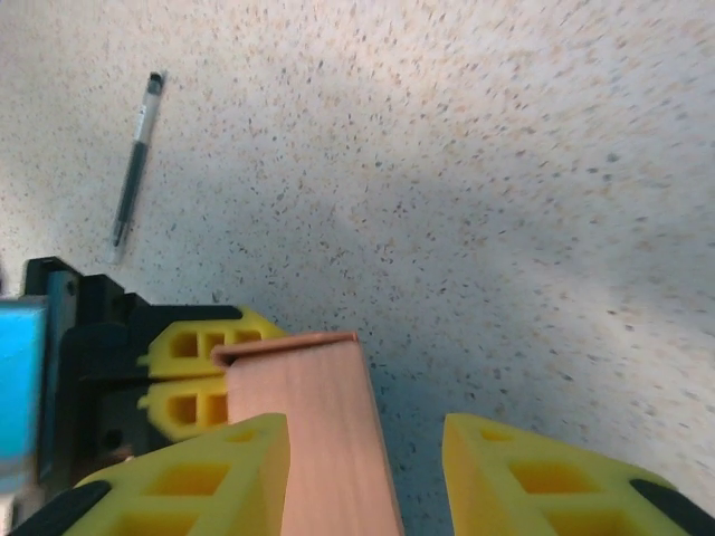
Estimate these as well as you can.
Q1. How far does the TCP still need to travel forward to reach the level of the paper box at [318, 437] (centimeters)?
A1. 1.7 centimeters

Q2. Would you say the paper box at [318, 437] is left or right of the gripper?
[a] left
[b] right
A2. a

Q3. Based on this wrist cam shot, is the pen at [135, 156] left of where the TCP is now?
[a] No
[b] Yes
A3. b

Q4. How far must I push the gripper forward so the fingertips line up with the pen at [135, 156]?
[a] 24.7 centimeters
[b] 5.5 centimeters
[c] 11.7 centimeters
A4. a

